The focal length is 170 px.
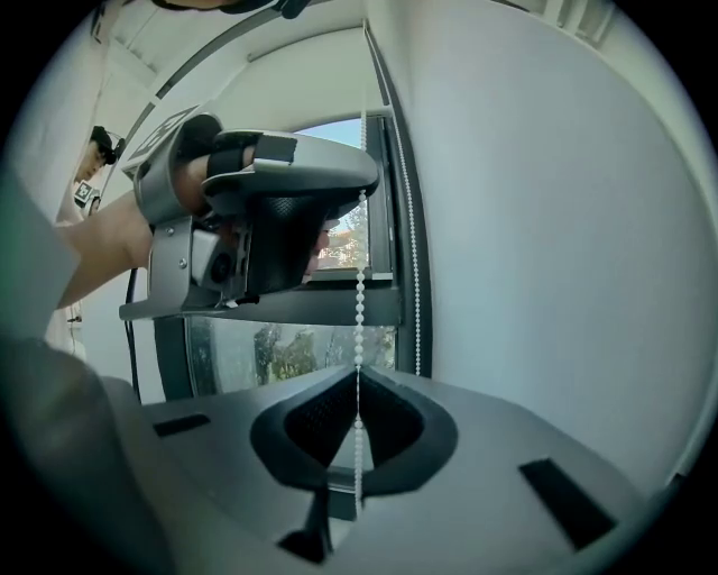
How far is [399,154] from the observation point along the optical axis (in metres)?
0.236

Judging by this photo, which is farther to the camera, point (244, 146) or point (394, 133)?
point (394, 133)

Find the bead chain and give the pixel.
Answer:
[360,295]

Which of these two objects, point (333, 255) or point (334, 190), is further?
point (333, 255)

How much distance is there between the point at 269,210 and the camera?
11.0 centimetres

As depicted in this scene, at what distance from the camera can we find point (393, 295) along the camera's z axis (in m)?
0.273

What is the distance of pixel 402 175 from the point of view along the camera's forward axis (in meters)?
0.233

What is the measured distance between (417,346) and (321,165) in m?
0.220

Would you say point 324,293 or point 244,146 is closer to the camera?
point 244,146

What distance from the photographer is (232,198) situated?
0.313ft

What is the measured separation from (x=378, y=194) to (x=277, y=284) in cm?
24.0

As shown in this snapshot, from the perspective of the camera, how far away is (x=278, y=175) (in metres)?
0.092

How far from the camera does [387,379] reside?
67 millimetres

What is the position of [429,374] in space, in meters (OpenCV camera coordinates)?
(0.093, 0.120, 0.203)

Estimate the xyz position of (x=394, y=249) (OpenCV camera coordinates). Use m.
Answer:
(0.056, -0.058, 0.270)

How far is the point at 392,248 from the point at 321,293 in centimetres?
14.2

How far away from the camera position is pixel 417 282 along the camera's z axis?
8.49 inches

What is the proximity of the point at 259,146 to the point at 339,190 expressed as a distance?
0.062 m
